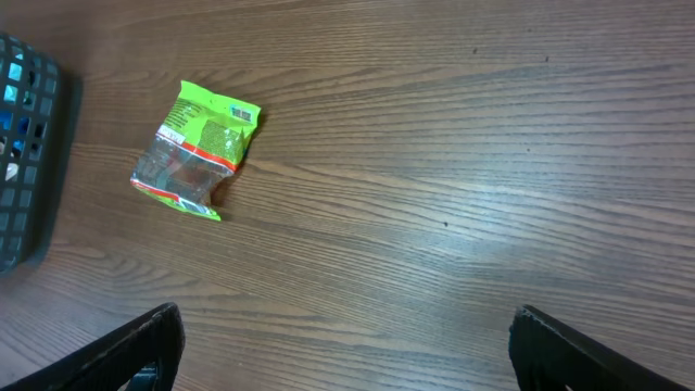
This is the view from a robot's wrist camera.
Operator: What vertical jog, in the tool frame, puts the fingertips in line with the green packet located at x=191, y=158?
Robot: Down: 7.2 centimetres
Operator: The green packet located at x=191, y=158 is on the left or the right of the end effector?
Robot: Left
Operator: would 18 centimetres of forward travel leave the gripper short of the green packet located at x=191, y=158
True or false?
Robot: True
